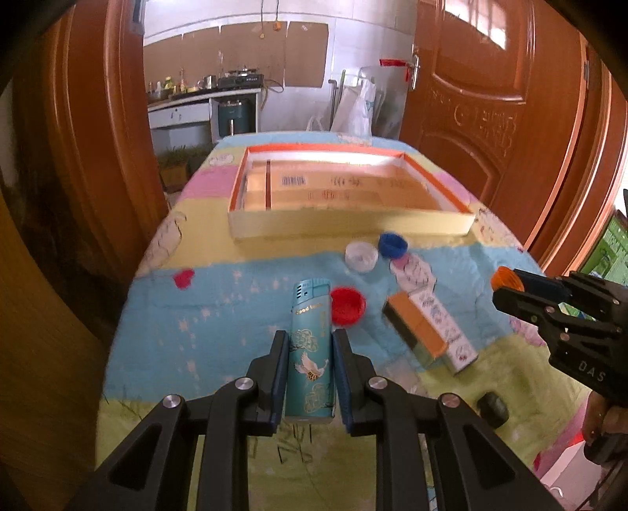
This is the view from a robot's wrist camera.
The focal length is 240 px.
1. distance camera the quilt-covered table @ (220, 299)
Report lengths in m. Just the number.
0.18
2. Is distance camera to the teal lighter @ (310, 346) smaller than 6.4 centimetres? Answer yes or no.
no
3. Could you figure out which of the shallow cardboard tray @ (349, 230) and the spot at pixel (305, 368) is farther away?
shallow cardboard tray @ (349, 230)
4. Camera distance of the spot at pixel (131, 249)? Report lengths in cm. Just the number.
20
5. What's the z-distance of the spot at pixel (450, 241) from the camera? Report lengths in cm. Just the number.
26
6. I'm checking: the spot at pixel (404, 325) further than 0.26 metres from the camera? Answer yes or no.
no
